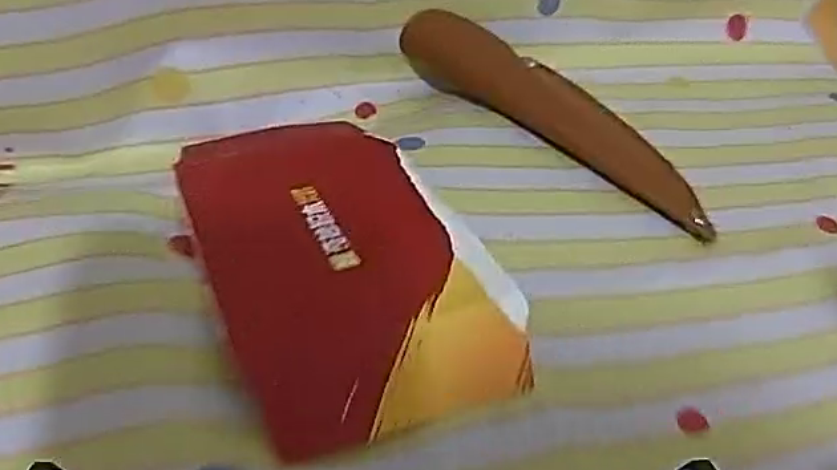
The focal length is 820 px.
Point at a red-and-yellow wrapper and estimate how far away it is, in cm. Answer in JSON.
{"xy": [370, 319], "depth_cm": 21.3}
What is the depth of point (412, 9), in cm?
32.1
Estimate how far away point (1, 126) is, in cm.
28.8
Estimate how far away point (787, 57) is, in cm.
39.5
